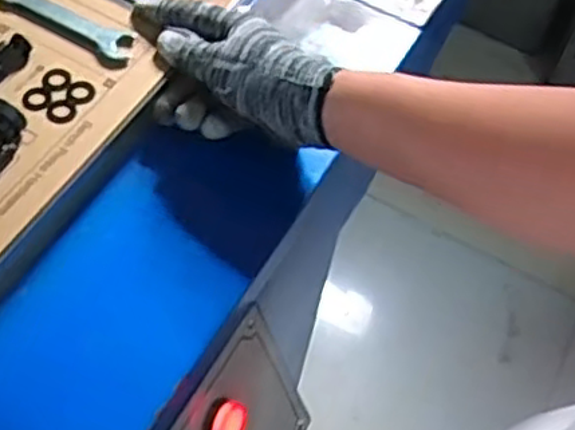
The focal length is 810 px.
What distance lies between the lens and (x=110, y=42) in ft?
1.91

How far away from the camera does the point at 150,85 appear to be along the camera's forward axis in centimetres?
56.9

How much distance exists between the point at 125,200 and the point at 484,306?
1.23 meters

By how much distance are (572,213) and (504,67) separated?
57.03 inches

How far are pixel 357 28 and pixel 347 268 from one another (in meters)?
1.02

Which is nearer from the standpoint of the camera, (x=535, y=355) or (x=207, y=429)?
(x=207, y=429)

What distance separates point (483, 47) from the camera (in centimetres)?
176.6

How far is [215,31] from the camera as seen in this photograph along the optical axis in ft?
1.86

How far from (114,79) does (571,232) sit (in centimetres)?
32.3

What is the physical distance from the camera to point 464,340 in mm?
1675

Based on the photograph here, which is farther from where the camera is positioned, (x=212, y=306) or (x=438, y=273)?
(x=438, y=273)

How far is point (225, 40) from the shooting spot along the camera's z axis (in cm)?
54.0

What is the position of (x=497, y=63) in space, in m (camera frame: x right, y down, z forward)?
(0.466, -0.335, 1.782)

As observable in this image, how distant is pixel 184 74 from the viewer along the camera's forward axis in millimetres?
574

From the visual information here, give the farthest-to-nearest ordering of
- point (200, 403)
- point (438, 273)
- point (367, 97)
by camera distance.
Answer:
1. point (438, 273)
2. point (200, 403)
3. point (367, 97)

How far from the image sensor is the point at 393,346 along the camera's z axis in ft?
5.56

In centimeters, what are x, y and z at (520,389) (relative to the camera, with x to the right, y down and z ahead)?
(47.5, 35.5, 165.3)

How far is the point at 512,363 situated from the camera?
5.409 feet

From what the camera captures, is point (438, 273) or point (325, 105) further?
point (438, 273)

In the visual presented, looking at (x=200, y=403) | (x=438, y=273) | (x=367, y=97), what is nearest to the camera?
(x=367, y=97)

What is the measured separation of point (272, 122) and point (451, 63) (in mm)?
1260

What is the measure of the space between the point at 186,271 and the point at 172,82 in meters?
0.14

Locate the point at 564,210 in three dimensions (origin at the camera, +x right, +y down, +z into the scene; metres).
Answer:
(0.152, -0.002, 0.444)
